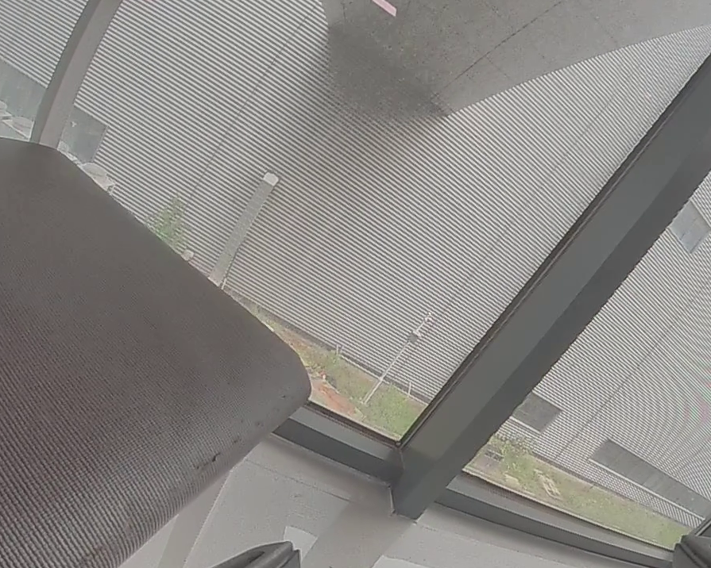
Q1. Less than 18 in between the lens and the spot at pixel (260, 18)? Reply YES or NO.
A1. NO

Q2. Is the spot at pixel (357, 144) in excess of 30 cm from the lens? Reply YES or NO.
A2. YES

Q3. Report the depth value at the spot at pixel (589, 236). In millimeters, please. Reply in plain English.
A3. The range from the camera to the spot at pixel (589, 236) is 672 mm.

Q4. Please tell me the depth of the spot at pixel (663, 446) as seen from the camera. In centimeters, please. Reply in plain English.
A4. From where the picture was taken, the spot at pixel (663, 446) is about 86.9 cm away.

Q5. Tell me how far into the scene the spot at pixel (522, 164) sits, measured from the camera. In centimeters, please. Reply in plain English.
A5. The spot at pixel (522, 164) has a depth from the camera of 68.5 cm.

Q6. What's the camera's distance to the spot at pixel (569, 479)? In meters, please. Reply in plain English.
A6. From where the picture was taken, the spot at pixel (569, 479) is about 0.901 m away.

